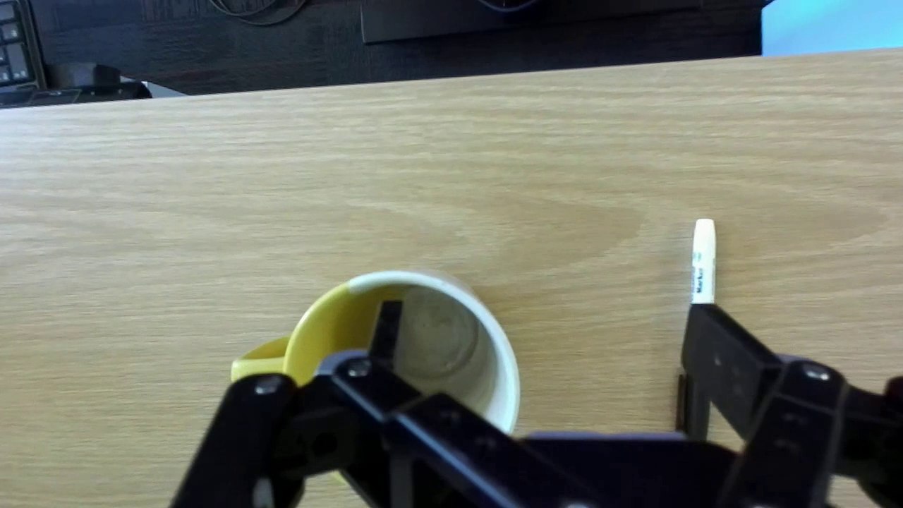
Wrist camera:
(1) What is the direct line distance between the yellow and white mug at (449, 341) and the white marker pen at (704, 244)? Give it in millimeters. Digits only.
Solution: 156
